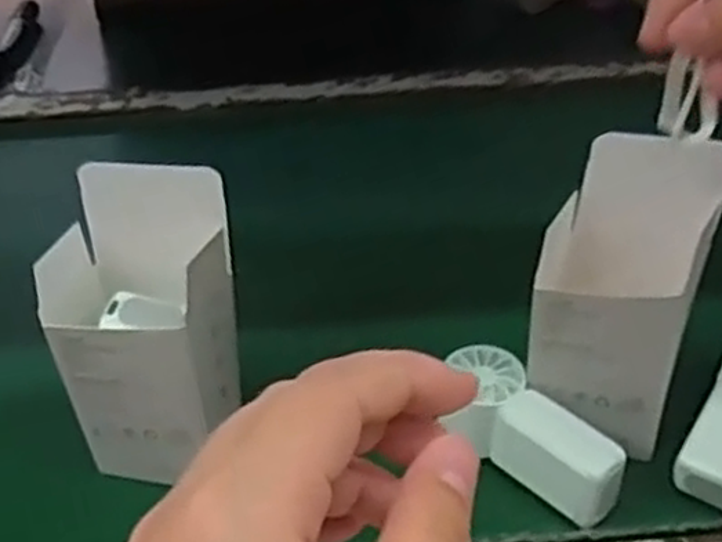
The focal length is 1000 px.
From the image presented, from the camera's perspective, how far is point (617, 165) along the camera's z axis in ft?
1.354

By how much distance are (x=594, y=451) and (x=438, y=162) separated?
1.569 ft

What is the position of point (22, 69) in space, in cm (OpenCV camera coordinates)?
(-27.8, -16.5, 81.5)

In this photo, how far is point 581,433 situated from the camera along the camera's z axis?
446 mm

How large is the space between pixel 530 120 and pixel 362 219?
0.578 ft

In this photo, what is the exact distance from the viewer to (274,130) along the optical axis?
0.868 m

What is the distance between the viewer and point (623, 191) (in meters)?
0.416

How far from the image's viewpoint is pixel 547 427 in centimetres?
44.6

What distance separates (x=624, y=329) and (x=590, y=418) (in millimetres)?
46

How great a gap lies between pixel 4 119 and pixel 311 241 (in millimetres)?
289

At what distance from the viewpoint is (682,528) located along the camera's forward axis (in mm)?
452

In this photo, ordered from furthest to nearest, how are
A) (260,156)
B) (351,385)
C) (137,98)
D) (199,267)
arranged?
(260,156) → (137,98) → (199,267) → (351,385)

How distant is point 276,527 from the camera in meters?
0.176

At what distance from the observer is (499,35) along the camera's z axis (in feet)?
2.926

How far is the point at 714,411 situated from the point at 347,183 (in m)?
0.484

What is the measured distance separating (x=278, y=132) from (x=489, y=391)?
18.35 inches

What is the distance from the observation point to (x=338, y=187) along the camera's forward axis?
894 millimetres

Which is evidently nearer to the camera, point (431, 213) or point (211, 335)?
point (211, 335)

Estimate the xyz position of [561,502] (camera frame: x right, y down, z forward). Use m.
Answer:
(0.090, 0.104, 0.448)

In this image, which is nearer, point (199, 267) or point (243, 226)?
point (199, 267)

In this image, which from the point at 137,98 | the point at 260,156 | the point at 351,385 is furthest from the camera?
the point at 260,156

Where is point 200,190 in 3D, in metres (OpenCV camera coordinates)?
(-0.066, -0.033, 0.410)
